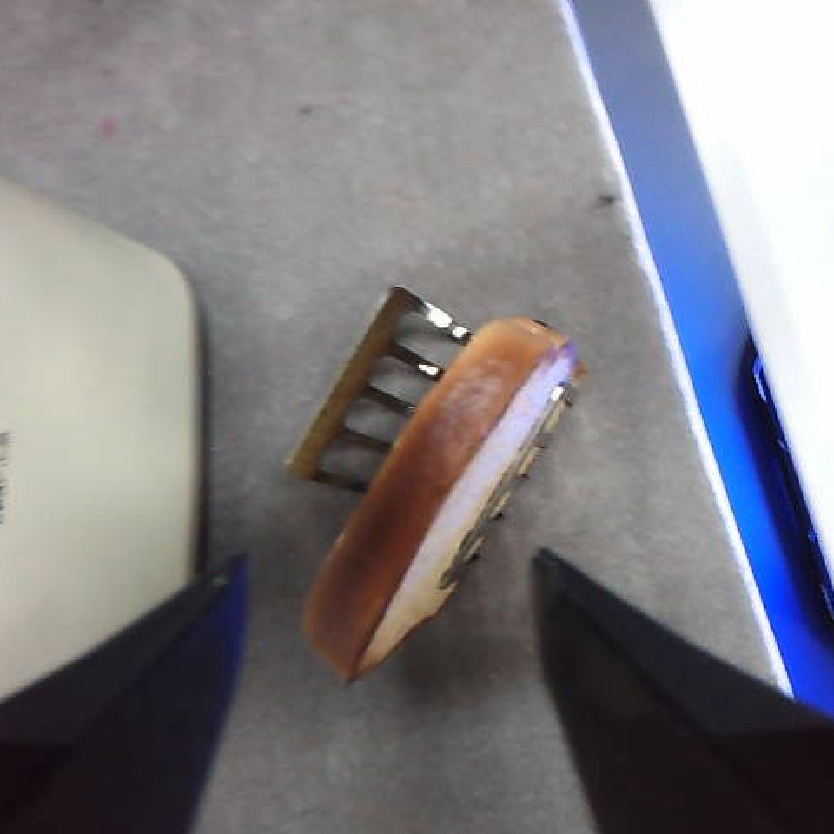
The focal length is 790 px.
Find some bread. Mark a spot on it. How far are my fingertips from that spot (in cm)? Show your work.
Where the fingertips would meet: pixel (396, 607), depth ~ 12.3 cm
Bread: pixel (475, 424), depth ~ 18.4 cm
Ahead = object depth - fingertip depth = 18.4 - 12.3 = 6.1 cm
Right of the fingertips ~ 1.9 cm
Down from the fingertips ~ -2.8 cm
Total distance = sqrt(ahead**2 + right**2 + down**2) = sqrt(6.1**2 + 1.9**2 + (-2.8)**2) = 7.0 cm
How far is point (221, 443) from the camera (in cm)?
38.6
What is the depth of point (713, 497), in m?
0.287
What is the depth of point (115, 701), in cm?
8.5
